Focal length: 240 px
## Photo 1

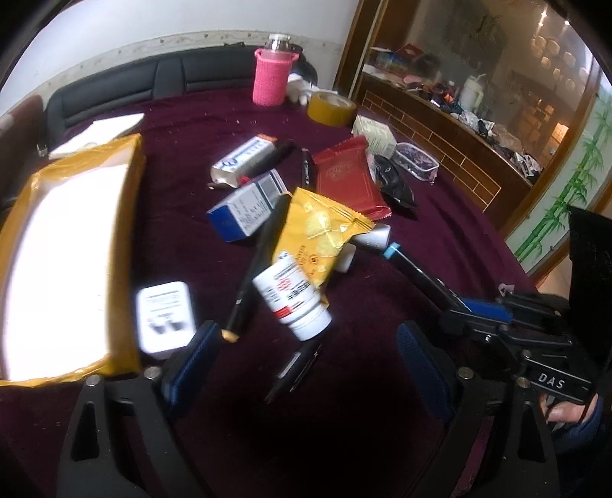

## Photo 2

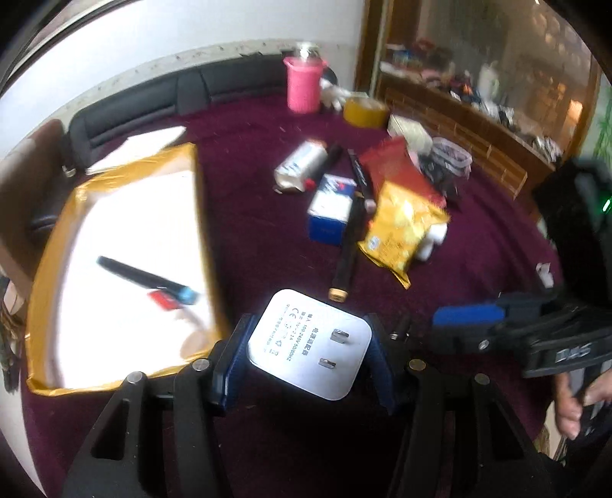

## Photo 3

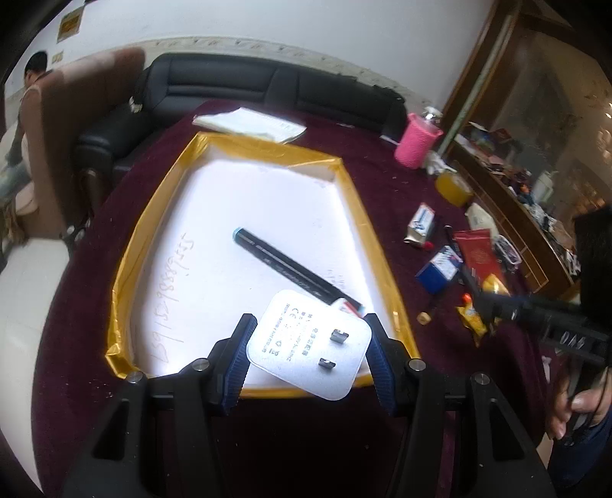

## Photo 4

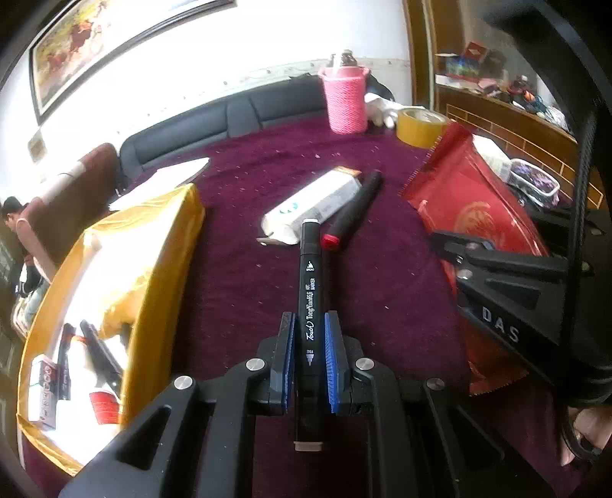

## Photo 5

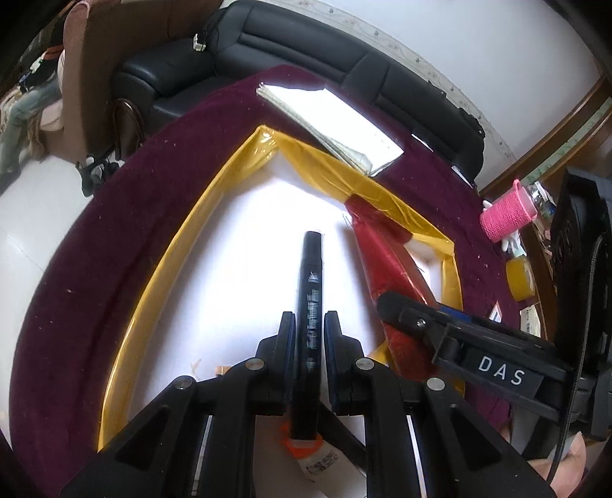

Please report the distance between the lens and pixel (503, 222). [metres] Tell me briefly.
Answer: From the lens, pixel (503, 222) is about 0.367 metres away.
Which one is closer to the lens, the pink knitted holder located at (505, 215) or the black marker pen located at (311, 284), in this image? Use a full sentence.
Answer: Comparing how far the pink knitted holder located at (505, 215) and the black marker pen located at (311, 284) are from the camera, the nearer is the black marker pen.
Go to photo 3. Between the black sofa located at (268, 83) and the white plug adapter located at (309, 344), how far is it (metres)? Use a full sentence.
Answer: The distance from the white plug adapter located at (309, 344) to the black sofa located at (268, 83) is 1.434 metres.
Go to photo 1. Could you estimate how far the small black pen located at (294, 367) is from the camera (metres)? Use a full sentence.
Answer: The distance from the camera to the small black pen located at (294, 367) is 0.149 metres.
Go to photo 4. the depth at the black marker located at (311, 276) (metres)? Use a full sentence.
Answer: The z-distance from the camera to the black marker located at (311, 276) is 0.127 metres.
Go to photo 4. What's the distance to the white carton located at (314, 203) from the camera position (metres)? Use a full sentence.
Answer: The white carton located at (314, 203) has a depth from the camera of 0.215 metres.
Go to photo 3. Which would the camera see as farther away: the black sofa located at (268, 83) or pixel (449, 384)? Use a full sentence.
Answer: Comparing pixel (449, 384) and the black sofa located at (268, 83), the more distant object is the black sofa located at (268, 83).
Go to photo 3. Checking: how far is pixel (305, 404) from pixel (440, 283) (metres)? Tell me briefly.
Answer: Between pixel (305, 404) and pixel (440, 283), the distance is 0.210 metres.
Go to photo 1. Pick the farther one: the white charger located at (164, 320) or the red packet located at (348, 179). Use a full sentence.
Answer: Ranking the white charger located at (164, 320) and the red packet located at (348, 179) by depth, the farther comes out as the red packet.
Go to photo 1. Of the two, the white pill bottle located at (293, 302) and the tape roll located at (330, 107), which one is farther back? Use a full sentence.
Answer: Between the white pill bottle located at (293, 302) and the tape roll located at (330, 107), the more distant from the lens is the tape roll.
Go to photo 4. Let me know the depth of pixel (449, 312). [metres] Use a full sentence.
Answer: From where the picture was taken, pixel (449, 312) is about 0.137 metres away.
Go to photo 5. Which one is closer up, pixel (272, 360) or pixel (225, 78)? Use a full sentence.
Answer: Comparing pixel (272, 360) and pixel (225, 78), the smaller distance from the camera belongs to pixel (272, 360).
